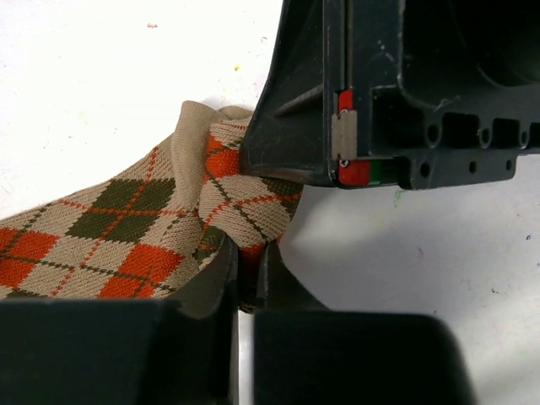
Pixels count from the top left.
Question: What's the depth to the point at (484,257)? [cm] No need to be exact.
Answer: 16 cm.

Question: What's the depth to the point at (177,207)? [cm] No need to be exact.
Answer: 16 cm.

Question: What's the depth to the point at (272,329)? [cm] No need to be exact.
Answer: 3 cm.

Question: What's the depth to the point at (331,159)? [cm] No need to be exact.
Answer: 7 cm.

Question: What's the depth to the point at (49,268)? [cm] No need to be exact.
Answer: 17 cm.

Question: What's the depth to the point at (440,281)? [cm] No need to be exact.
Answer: 16 cm.

